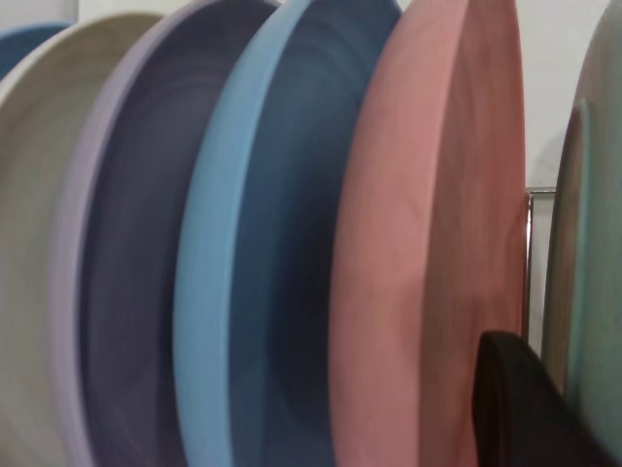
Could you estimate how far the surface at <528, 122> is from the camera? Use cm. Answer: Around 29.5cm
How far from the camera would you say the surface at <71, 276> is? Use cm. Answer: Around 13.9cm
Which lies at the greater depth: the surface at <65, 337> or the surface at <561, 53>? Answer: The surface at <561, 53>
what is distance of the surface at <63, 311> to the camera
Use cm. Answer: Around 13.9cm
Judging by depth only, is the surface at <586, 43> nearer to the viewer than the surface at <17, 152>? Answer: No
